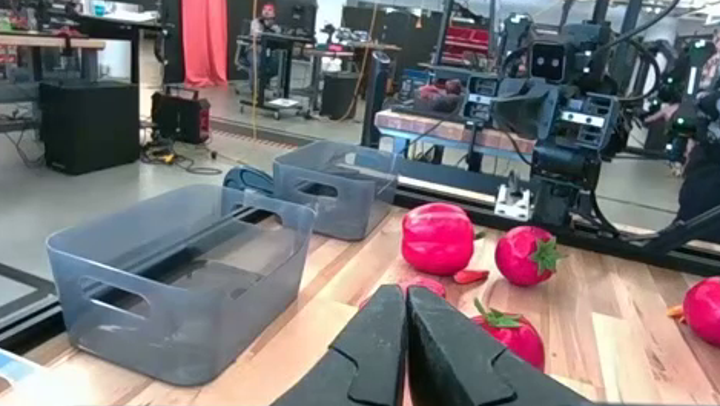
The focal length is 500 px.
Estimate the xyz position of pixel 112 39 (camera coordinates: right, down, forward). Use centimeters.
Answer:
(-192.8, -127.3, 392.1)

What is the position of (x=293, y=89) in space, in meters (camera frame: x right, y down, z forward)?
(-0.676, -1.153, 5.161)

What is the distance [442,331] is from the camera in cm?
8.0

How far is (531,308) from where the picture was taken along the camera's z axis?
51.4cm

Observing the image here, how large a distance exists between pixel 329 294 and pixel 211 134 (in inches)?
175.88

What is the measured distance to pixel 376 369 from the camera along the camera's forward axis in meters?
0.066

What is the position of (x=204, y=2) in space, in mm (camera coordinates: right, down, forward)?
(-1434, -1851, 4669)

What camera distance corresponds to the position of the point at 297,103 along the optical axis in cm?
503.9

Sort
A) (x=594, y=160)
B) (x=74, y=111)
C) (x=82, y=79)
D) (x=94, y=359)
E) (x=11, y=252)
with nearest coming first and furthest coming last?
(x=94, y=359) < (x=594, y=160) < (x=11, y=252) < (x=74, y=111) < (x=82, y=79)

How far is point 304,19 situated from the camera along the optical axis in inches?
188.84

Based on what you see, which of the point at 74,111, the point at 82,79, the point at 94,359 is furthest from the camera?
the point at 82,79

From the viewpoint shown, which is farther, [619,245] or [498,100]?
[619,245]

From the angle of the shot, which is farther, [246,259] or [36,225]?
[36,225]

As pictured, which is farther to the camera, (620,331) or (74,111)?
(74,111)

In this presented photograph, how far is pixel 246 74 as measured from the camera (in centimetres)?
504.0

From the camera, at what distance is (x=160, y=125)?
4.194 meters

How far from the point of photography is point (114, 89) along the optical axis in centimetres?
355.4

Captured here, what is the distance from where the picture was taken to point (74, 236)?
0.366 meters

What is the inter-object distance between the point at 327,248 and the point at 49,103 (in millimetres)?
3495

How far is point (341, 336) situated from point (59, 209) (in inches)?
124.58

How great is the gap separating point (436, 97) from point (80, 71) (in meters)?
3.004

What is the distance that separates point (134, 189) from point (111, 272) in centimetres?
318.3

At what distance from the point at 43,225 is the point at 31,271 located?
0.534 meters
